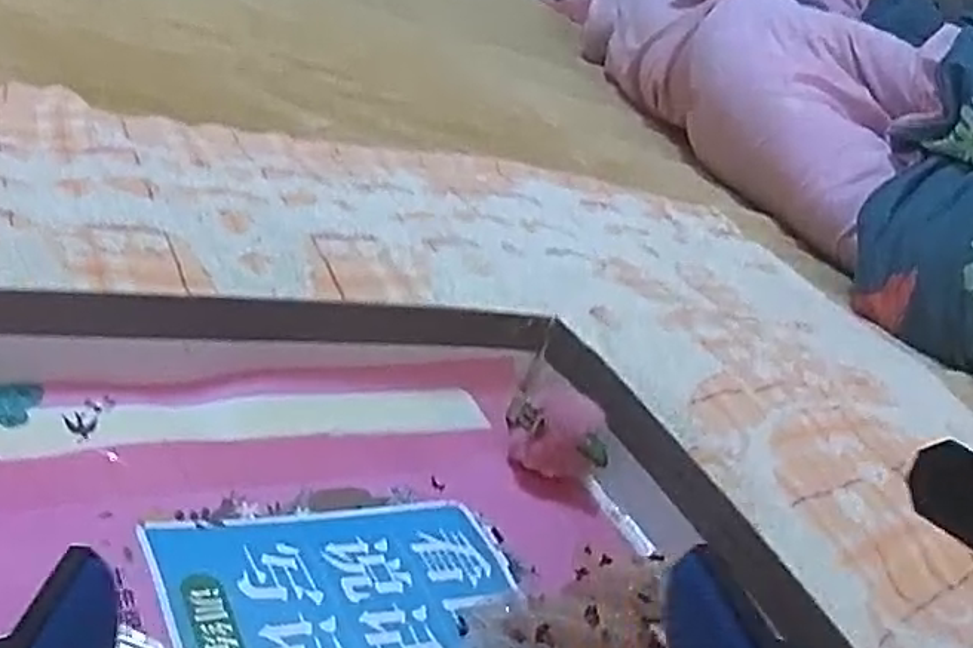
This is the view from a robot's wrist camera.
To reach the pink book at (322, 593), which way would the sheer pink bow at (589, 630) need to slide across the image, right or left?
Left
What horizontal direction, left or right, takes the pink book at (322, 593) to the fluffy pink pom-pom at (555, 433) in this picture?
Right
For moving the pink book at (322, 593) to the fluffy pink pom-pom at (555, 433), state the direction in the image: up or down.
Up
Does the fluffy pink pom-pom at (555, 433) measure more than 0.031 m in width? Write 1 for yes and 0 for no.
1
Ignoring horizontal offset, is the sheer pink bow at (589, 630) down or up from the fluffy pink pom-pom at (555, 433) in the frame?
Down
